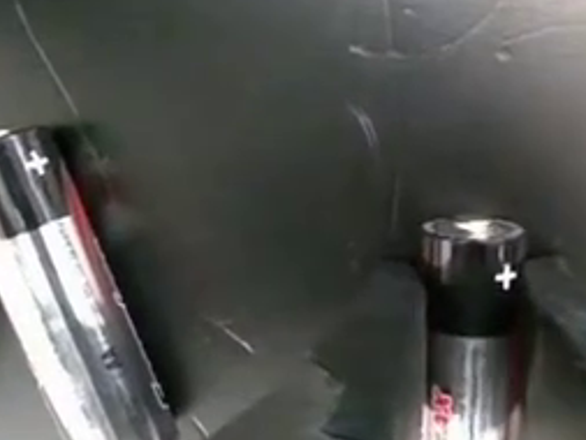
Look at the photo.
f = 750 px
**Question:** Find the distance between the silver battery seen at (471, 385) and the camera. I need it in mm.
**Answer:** 95 mm.

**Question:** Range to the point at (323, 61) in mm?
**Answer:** 99 mm.

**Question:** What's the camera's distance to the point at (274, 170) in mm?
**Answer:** 103 mm.

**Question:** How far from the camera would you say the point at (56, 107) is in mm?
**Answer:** 105 mm.

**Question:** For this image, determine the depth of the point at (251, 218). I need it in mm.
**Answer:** 105 mm.

